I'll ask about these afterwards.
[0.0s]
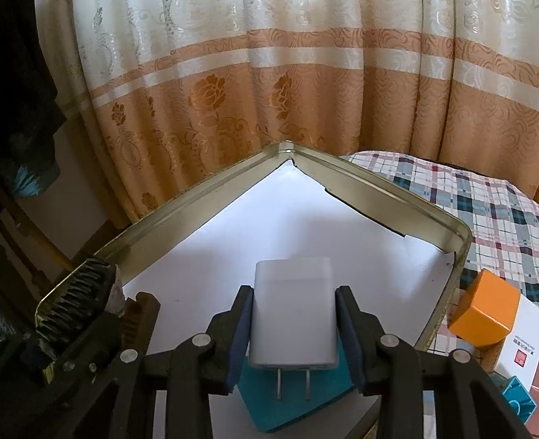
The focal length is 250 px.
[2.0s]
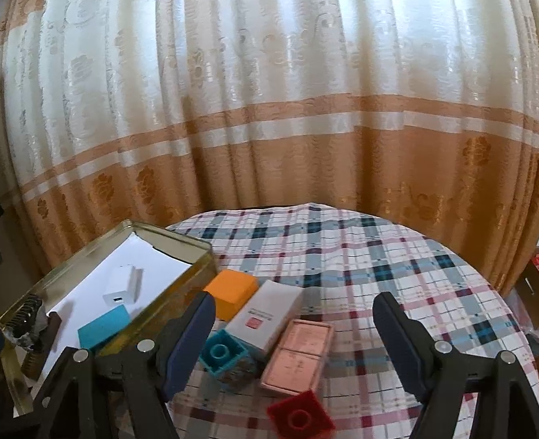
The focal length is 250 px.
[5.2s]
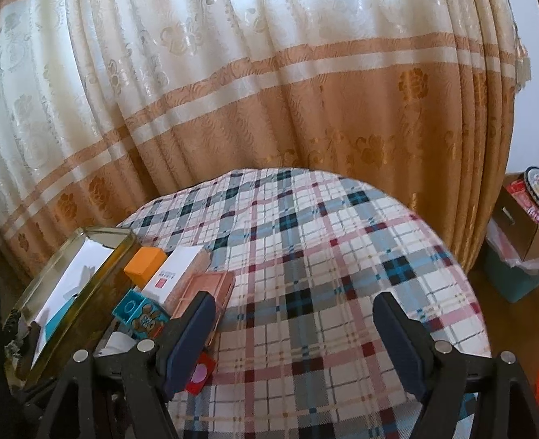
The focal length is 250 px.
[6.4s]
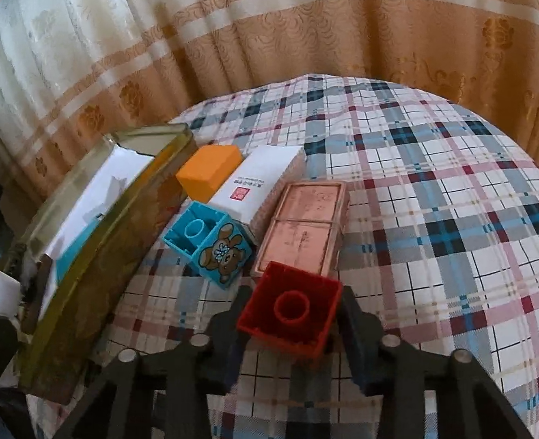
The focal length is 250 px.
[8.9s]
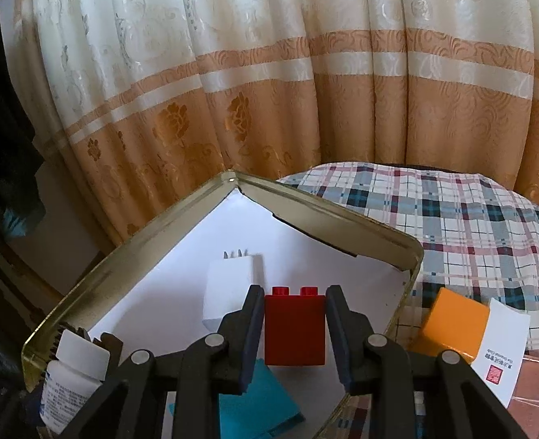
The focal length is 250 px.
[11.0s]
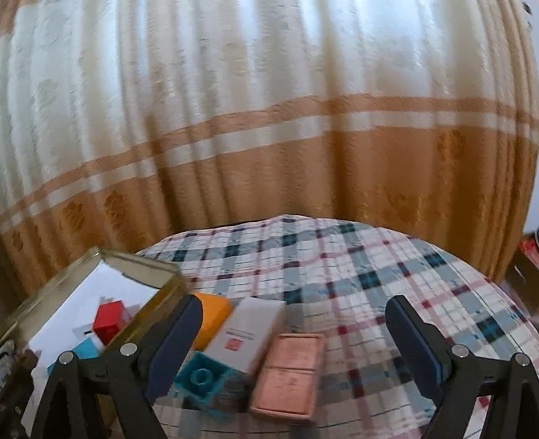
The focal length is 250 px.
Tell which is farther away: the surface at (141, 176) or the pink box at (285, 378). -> The surface at (141, 176).
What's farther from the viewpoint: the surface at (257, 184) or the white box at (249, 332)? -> The surface at (257, 184).
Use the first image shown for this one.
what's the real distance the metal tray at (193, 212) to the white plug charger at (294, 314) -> 14.0 centimeters.
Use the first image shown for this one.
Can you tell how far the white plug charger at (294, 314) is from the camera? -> 10.2 centimeters.
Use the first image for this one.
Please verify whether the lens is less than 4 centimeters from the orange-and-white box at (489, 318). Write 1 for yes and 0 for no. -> 0
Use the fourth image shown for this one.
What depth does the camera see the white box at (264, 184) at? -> 16.1 centimeters.
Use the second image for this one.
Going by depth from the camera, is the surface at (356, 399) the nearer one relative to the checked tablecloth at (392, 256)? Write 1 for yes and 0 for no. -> 1
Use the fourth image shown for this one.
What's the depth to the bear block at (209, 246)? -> 12.5 centimeters.
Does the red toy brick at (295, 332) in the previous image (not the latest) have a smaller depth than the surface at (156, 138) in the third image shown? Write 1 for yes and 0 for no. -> 1
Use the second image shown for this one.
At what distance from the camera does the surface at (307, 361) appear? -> 16.6 centimeters.
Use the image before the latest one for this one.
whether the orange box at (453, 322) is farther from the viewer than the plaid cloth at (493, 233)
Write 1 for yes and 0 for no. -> 0
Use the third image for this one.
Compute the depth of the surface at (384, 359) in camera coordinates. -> 12.1 centimeters.
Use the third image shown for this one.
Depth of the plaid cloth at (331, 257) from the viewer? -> 20.9 centimeters.
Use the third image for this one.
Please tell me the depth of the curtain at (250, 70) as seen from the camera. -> 35.3 centimeters.
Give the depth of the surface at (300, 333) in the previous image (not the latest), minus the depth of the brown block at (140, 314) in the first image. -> -3.6 centimeters.
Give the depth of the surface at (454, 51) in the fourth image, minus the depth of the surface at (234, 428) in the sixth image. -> 16.7 centimeters.
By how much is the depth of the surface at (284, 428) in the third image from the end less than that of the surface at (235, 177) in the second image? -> 40.3 centimeters.
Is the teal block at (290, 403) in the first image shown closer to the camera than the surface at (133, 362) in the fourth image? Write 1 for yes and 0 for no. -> 0
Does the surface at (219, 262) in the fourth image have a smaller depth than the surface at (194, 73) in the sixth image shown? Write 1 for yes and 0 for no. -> 1
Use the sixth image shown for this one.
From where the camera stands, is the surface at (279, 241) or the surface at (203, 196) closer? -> The surface at (279, 241).
